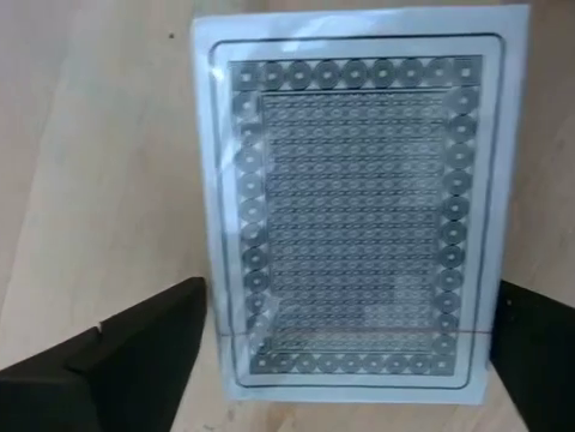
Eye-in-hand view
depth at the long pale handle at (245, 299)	not in the image
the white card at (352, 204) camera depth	3.2 inches
